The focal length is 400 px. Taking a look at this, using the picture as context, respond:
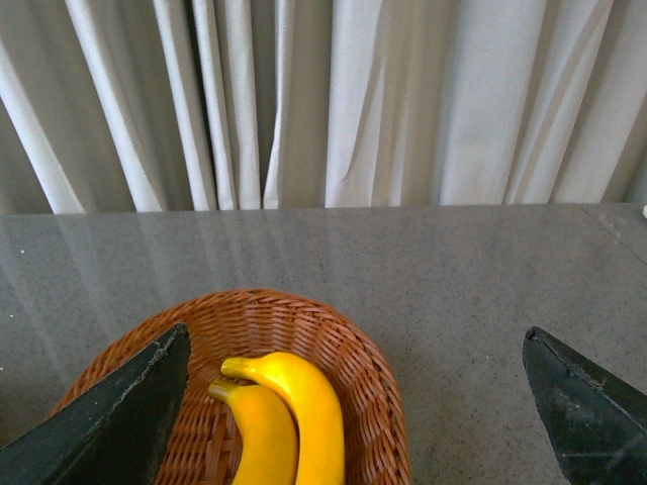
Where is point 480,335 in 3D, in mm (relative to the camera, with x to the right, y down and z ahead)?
(165, 93, 421)

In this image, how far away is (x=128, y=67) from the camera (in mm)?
552

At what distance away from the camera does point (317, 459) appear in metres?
0.256

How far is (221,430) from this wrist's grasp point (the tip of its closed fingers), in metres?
0.268

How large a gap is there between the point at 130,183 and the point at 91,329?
0.279 meters

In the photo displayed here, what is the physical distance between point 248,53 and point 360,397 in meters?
0.440

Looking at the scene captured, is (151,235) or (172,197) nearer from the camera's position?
(151,235)

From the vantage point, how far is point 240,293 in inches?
14.82

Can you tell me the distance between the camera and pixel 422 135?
1.976ft

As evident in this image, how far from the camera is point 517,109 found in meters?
0.543

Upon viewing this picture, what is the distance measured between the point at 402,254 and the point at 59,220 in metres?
0.539

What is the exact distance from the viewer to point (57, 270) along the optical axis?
1.736ft

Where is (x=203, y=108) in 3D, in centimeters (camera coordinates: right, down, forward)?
(-17.4, -20.1, 58.2)

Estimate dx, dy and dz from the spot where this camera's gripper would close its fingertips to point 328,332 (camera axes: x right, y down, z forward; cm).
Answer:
(-0.4, 5.1, 24.6)

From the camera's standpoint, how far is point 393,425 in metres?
0.256

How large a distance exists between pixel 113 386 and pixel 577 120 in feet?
2.222

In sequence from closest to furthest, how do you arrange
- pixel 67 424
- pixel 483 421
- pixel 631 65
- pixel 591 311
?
pixel 67 424, pixel 483 421, pixel 591 311, pixel 631 65

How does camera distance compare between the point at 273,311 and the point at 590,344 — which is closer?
the point at 273,311

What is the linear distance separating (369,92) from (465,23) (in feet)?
0.475

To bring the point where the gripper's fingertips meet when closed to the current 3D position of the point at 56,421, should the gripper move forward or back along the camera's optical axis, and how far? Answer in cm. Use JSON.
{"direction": "back", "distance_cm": 3.5}

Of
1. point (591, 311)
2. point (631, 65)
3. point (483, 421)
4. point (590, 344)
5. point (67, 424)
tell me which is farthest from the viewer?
point (631, 65)

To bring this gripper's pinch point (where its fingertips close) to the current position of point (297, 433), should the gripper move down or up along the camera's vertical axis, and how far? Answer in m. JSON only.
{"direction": "down", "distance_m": 0.112}

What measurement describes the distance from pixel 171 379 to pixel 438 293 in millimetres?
428

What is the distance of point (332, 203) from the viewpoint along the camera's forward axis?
0.646 meters

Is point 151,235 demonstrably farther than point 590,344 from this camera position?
Yes

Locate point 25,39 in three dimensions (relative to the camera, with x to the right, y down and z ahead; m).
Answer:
(-0.394, -0.275, 0.528)

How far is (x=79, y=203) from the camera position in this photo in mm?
646
